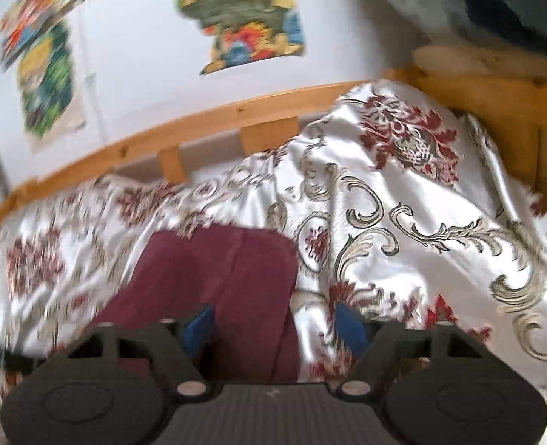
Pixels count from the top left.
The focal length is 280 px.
Estimate depth: point (74, 156).
Answer: 0.639 metres
Seen from the camera, which is farther off, point (376, 270) or the bedspread at (403, 223)?
Answer: the bedspread at (403, 223)
How far into the scene is the wooden post at (498, 102), counting from the camera?
Answer: 0.248 metres
Compute the depth of point (390, 65) in camera coordinates.
Answer: 0.532 metres
